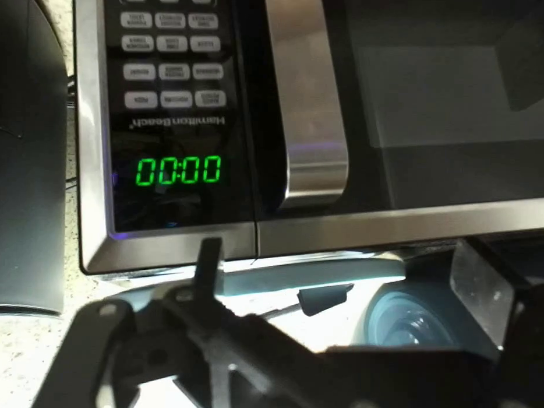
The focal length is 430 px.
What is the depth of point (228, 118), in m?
0.238
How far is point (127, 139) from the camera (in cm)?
22.4
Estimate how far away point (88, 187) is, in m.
0.217
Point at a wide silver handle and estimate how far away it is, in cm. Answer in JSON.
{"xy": [301, 48], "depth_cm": 21.6}
